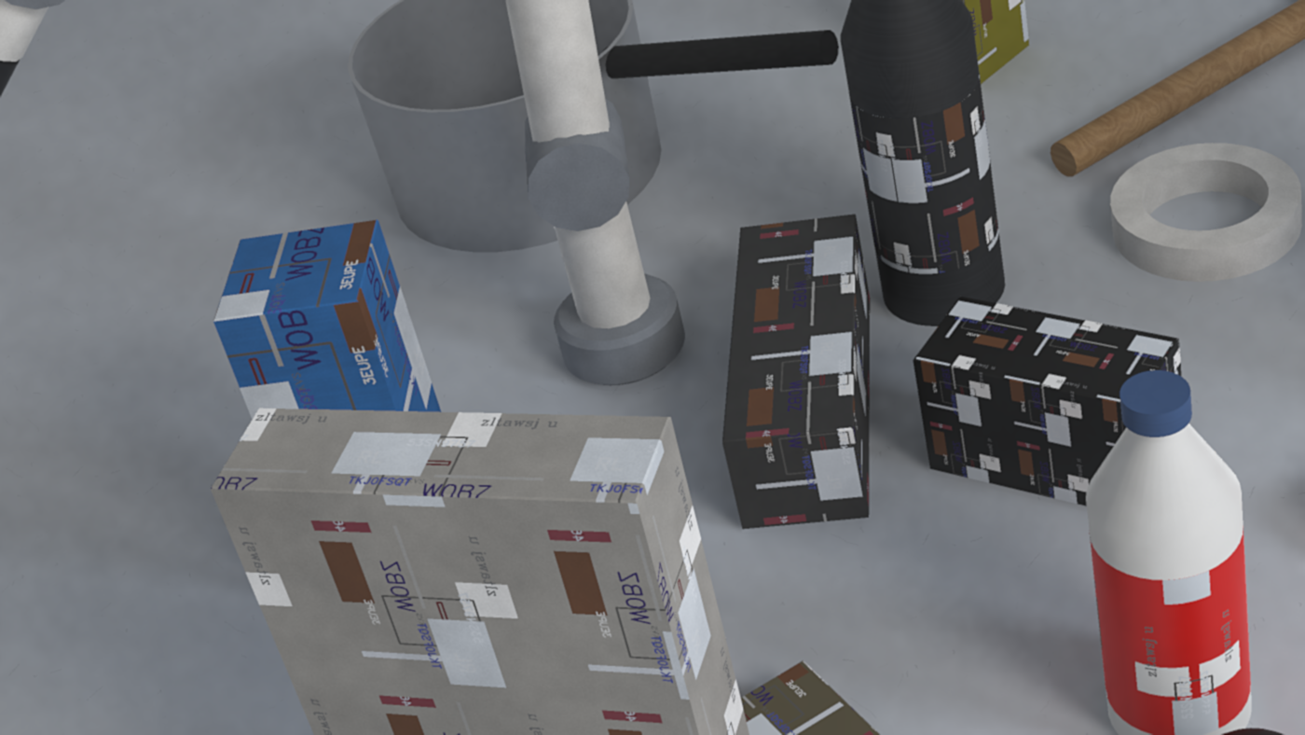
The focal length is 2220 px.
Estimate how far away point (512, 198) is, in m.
1.485
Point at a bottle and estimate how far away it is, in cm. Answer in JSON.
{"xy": [1169, 571], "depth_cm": 98.2}
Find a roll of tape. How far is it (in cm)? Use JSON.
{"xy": [1214, 245], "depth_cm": 132.4}
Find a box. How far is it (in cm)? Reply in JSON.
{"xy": [1029, 395], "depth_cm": 117.4}
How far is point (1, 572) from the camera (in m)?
1.346
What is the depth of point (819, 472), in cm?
121.3
